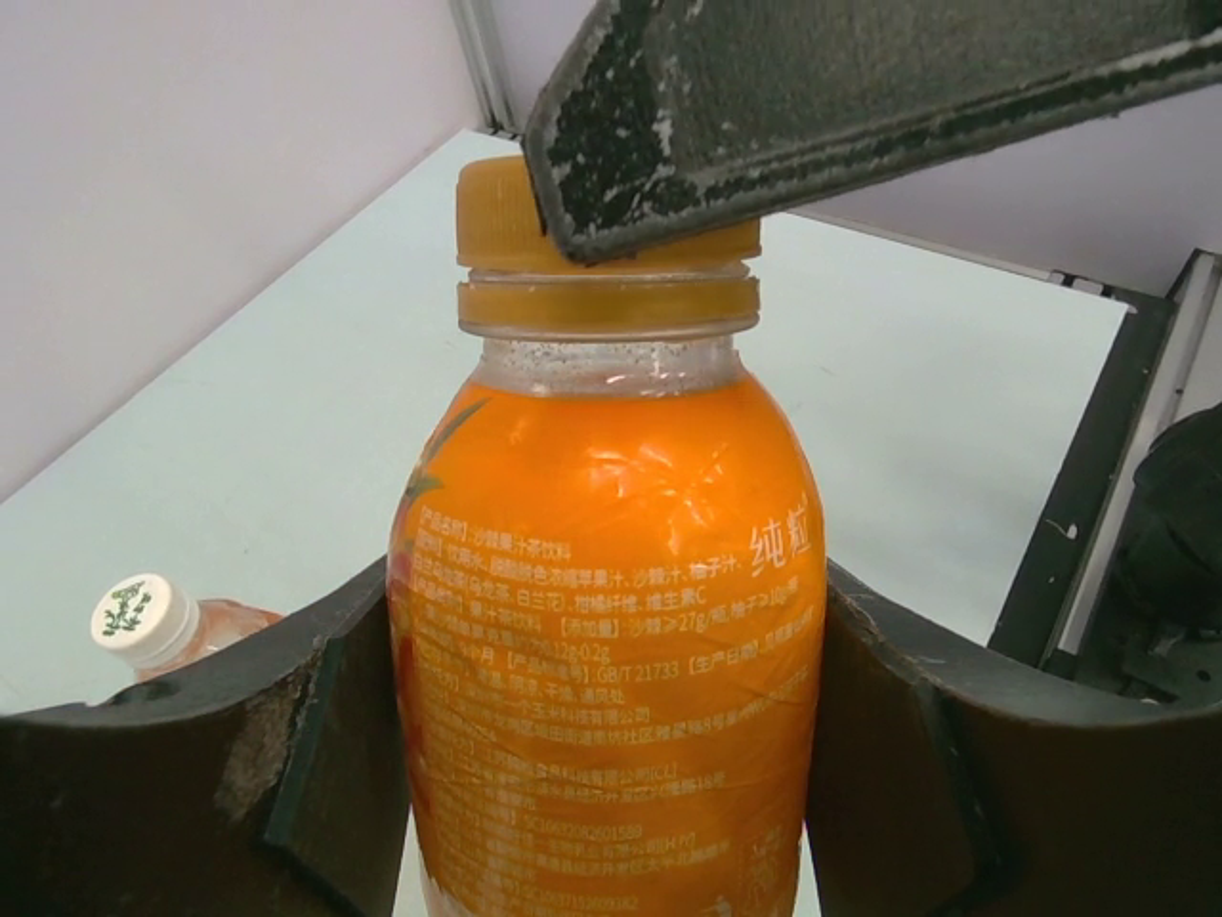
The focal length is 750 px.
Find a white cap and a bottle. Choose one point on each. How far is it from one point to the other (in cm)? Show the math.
White cap: pixel (146, 619), depth ≈ 25.7 cm
Bottle: pixel (608, 568), depth ≈ 8.4 cm
Gap across the image ≈ 16.9 cm
Depth gap = 25.7 - 8.4 = 17.3 cm
Straight-line distance = √(gap across the image² + depth gap²) = √(16.9² + 17.3²) = 24.2 cm
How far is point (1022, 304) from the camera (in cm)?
58.1
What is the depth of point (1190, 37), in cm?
6.4
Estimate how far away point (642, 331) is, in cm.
9.0
